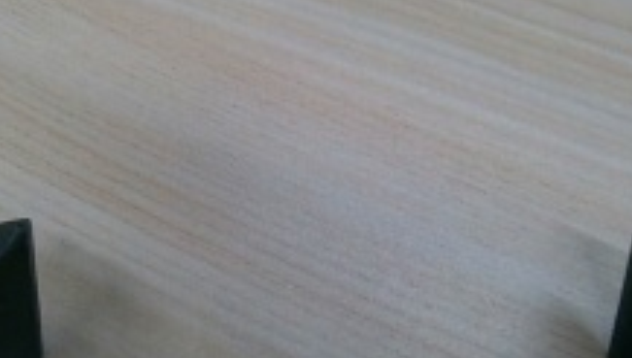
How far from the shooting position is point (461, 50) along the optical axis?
0.134 metres

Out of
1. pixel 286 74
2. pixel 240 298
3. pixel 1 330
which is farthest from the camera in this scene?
pixel 286 74

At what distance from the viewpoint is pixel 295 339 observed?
10.2 centimetres

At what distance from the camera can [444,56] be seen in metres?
0.133

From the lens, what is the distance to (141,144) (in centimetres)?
11.7

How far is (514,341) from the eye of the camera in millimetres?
105

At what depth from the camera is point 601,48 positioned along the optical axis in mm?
138

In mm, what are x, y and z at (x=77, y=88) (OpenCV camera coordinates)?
(-47, -18, 122)

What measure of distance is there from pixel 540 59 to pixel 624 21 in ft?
0.075

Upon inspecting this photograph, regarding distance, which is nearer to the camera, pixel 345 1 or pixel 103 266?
pixel 103 266

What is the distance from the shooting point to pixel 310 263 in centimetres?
10.8

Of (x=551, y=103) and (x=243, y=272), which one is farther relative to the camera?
(x=551, y=103)

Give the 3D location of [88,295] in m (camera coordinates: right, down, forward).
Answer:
(-0.038, 0.019, 0.102)

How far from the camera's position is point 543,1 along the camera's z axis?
0.143m

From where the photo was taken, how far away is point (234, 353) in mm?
100

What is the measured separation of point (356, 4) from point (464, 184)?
0.047m

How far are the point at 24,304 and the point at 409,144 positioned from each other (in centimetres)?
7.5

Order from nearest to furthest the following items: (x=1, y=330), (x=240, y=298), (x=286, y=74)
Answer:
1. (x=1, y=330)
2. (x=240, y=298)
3. (x=286, y=74)

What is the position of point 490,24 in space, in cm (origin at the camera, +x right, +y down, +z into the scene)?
(3.6, -3.2, 13.8)

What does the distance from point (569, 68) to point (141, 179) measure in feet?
0.290

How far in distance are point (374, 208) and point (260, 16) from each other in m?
0.050

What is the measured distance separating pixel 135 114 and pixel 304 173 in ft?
0.114
